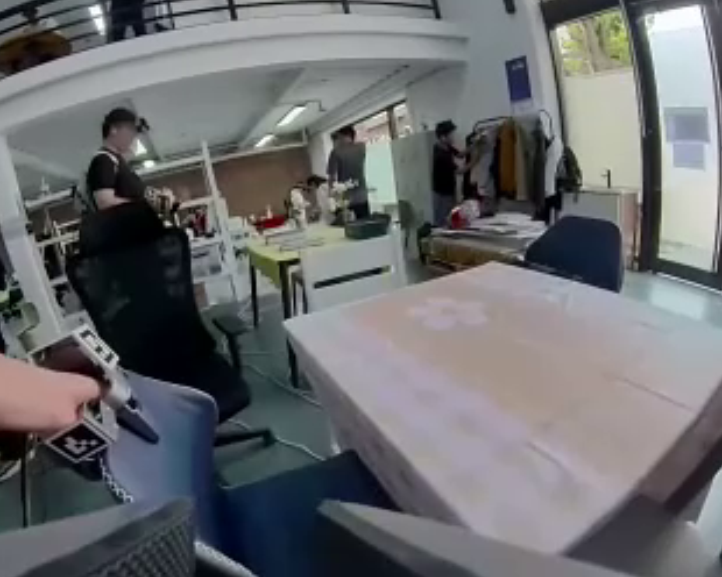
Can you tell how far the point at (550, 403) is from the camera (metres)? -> 0.46 metres
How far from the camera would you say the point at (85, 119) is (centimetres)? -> 317 centimetres
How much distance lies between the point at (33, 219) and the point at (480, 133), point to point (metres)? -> 5.02 metres
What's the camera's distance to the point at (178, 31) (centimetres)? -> 265 centimetres
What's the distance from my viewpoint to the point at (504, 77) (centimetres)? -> 382 centimetres
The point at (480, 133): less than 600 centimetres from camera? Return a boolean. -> True
